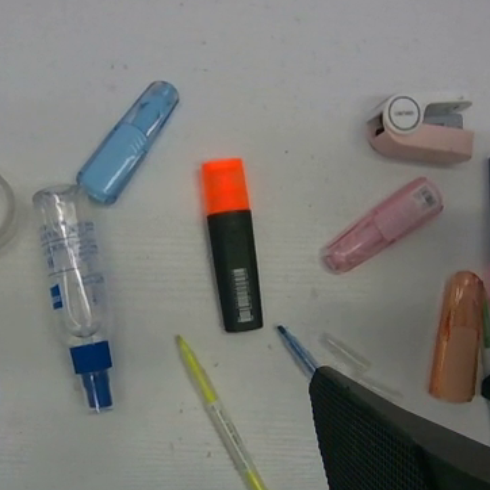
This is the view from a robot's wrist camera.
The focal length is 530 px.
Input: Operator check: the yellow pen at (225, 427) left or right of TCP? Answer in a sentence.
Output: In the photo, the yellow pen at (225, 427) is found to the right of the gripper.
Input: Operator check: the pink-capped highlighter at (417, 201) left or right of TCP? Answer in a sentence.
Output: In the photo, the pink-capped highlighter at (417, 201) is found to the right of the gripper.
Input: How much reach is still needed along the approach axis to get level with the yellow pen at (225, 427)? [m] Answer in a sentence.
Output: The approach depth from the fingertips to the yellow pen at (225, 427) is about 0.085 m.
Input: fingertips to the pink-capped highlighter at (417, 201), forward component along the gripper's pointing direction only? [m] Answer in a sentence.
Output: The approach-axis offset between the TCP and the pink-capped highlighter at (417, 201) is 0.195 m.
